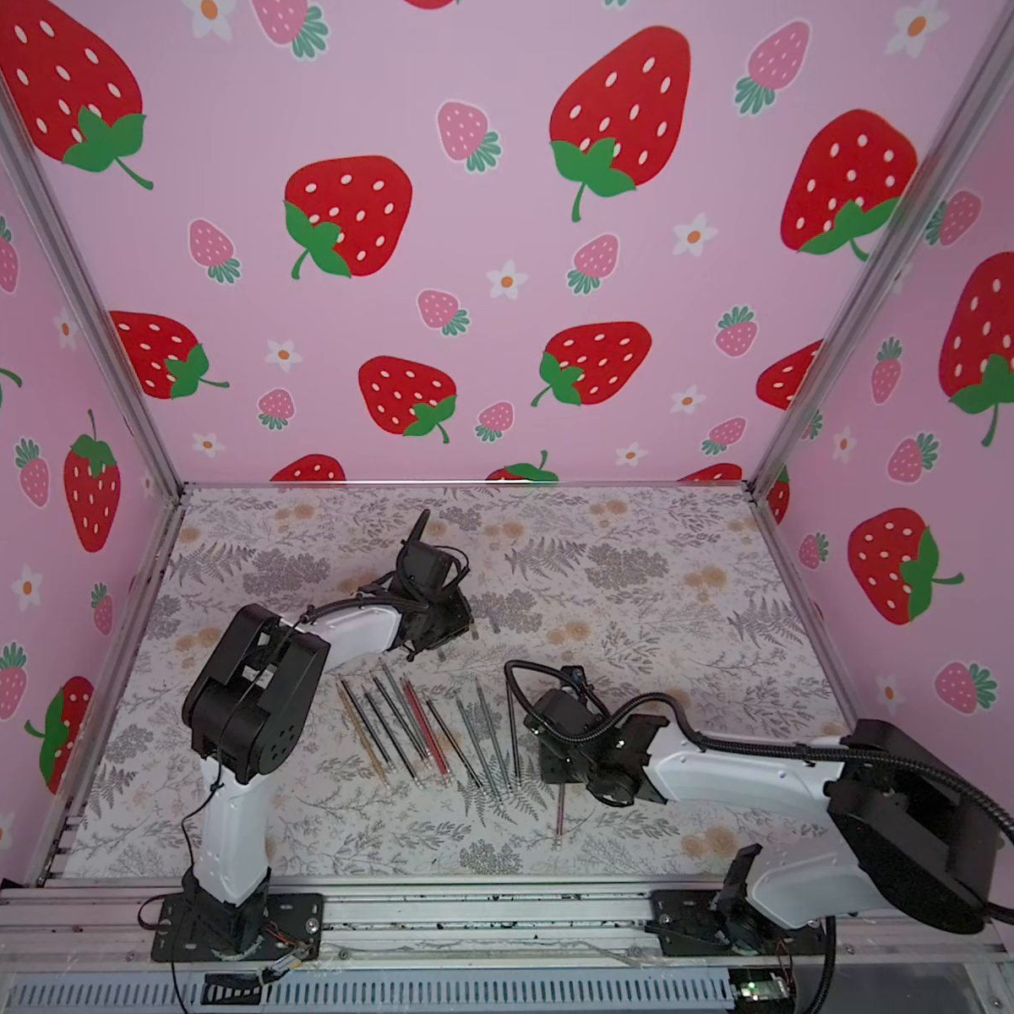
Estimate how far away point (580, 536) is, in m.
1.168
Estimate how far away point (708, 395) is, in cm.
112.0
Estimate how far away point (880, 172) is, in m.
0.843
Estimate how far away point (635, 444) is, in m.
1.211
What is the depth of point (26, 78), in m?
0.753
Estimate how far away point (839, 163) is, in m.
0.826
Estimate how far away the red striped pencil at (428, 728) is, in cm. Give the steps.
Opposite edges: (405, 679), (450, 778)
True span: about 16.3 cm
Span in pixels = sqrt((450 - 405)^2 + (778 - 679)^2) = 109 px
Focal length: about 620 px
Depth = focal length * true span / span in pixels = 620 * 16.3 / 109 = 92.7 cm
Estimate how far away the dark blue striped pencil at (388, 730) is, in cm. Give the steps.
Opposite edges: (361, 684), (415, 777)
True span: about 16.5 cm
Span in pixels = sqrt((415 - 361)^2 + (777 - 684)^2) = 108 px
Depth = focal length * true span / span in pixels = 620 * 16.5 / 108 = 94.7 cm
